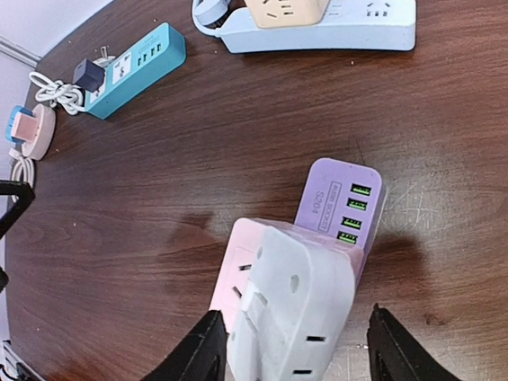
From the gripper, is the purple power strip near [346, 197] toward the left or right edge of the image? right
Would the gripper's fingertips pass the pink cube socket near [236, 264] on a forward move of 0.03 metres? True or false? false
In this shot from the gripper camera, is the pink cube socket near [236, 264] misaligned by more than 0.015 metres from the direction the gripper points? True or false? true
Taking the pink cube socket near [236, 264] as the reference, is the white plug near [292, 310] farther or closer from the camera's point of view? closer
